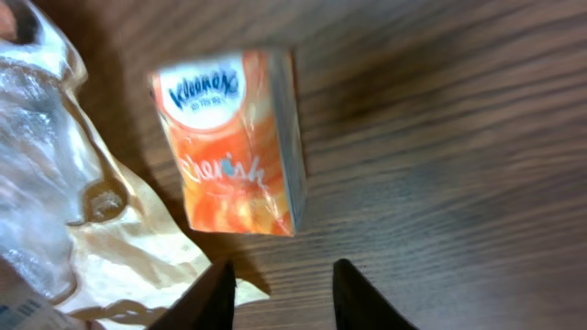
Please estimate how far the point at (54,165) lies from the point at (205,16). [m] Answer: The straight-line distance between the point at (54,165) and the point at (205,16) is 0.100 m.
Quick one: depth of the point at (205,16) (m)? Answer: Seen from the camera, the point at (205,16) lies at a depth of 0.125 m.
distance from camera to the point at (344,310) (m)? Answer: The camera sees the point at (344,310) at a depth of 0.081 m.
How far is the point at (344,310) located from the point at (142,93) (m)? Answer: The vector from the point at (344,310) to the point at (142,93) has a length of 0.132 m.
